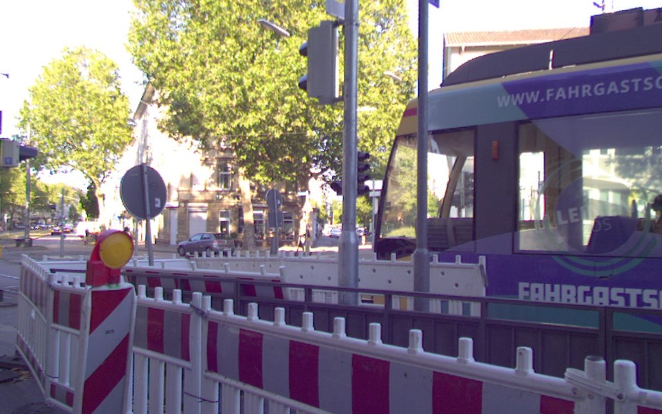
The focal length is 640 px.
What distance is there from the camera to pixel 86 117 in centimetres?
5727

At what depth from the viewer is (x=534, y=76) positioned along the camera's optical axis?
6170 millimetres

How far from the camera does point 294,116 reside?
40.9m

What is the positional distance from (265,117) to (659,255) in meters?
30.8

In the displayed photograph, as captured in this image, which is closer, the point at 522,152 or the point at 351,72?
the point at 351,72

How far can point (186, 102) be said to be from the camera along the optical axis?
3492 cm

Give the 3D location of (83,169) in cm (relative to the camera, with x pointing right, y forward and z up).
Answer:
(-2281, 5810, 333)

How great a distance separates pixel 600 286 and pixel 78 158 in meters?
58.1

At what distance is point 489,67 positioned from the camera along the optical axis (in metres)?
6.65

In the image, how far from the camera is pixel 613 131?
226 inches

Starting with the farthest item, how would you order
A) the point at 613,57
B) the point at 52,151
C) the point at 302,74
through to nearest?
the point at 52,151, the point at 613,57, the point at 302,74

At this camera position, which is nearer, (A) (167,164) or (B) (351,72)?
(B) (351,72)

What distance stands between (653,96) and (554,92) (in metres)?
0.83

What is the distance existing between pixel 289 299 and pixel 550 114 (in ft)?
9.91

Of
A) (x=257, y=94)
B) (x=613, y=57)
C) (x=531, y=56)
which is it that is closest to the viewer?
(x=613, y=57)

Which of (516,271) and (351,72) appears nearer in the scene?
(351,72)

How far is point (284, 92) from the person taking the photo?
110ft

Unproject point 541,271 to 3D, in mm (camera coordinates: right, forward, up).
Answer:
(1950, 6019, -584)

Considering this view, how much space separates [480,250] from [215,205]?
157 feet

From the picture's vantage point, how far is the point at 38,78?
2571 inches

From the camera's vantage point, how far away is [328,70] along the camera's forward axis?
492cm

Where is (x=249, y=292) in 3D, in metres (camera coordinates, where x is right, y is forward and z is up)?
(-0.67, 5.24, -0.68)

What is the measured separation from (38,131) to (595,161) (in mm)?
60588
